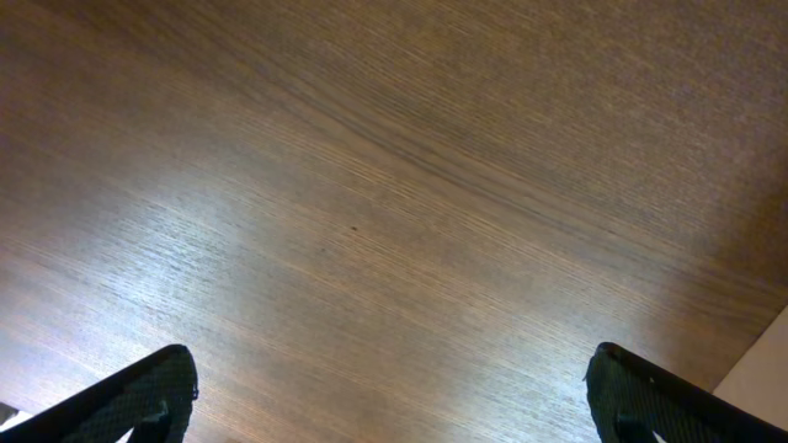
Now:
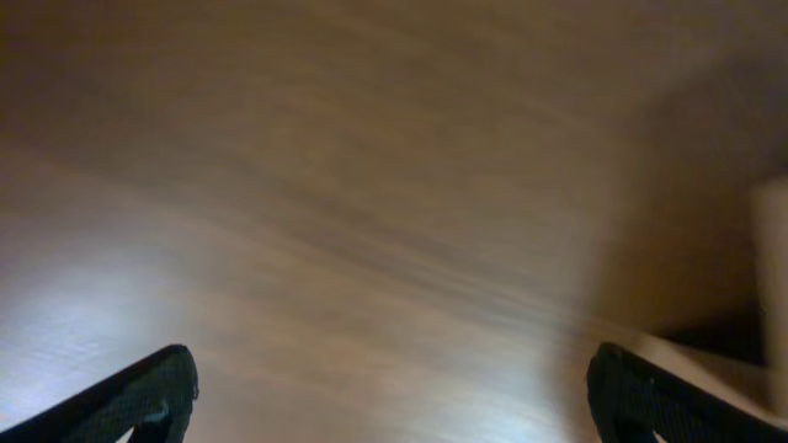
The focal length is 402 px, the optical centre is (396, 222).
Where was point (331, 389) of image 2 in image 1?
[420, 315]
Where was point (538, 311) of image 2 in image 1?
[658, 256]
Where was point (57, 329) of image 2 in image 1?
[170, 231]
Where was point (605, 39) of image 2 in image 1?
out of view
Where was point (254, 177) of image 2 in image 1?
[357, 87]
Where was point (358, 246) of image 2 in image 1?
[462, 168]
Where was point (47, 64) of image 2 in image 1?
out of view
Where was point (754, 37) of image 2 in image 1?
out of view
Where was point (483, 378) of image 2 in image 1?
[582, 322]
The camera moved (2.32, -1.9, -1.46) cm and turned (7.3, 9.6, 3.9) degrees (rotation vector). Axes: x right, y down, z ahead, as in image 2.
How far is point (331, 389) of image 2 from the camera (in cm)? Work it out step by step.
In image 1: (420, 315)
Lens distortion: small
Corrected for the turn = (420, 315) rotated by (-7.3, -9.6, -3.9) degrees = (360, 372)
Shift in x = 360 - 331 = 29 px
Pixels from centre = 360 - 396 = -36 px
Depth = (focal length × move right - pixels from centre × move ahead) / shift = (402 × 2.32 - (-36) × (-1.46)) / 29 = (932.64 - 52.56) / 29 = 880.08 / 29 = 30.3 cm
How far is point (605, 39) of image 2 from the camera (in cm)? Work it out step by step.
In image 1: out of view, so can't triangulate
Estimated depth ≈ 25.2 cm
